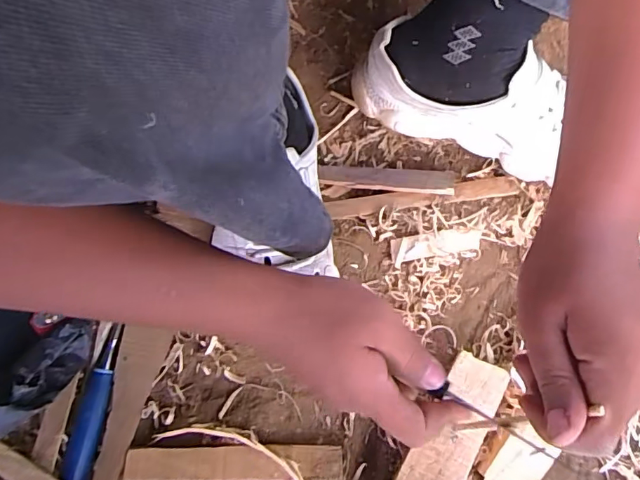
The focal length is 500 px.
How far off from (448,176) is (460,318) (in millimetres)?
144

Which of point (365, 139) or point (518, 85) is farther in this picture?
point (365, 139)

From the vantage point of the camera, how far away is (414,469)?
17.19 inches

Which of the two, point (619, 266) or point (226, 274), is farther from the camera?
point (226, 274)

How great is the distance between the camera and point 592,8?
0.811 feet

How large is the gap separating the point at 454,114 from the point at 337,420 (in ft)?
1.02

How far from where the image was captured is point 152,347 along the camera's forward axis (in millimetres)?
488

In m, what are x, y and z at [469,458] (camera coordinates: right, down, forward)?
(0.134, 0.196, 0.434)

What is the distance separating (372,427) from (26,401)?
0.32 meters

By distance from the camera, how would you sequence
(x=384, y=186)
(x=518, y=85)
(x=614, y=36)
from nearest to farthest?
(x=614, y=36) → (x=518, y=85) → (x=384, y=186)

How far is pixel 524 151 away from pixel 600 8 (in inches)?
9.28

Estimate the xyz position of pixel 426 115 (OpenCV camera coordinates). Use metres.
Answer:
(0.102, -0.119, 0.469)

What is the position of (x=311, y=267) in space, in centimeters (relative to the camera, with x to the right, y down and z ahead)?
(-0.6, 2.5, 44.3)

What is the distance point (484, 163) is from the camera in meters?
0.51

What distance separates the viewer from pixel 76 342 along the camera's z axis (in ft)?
1.51

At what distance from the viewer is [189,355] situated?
19.44 inches

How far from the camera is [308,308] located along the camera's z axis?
0.29 metres

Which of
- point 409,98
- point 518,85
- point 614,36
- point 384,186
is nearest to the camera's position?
point 614,36

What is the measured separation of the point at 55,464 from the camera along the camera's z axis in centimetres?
46.1

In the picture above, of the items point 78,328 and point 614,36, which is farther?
point 78,328

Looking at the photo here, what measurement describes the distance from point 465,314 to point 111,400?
35.3cm

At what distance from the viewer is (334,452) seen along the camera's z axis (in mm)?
462
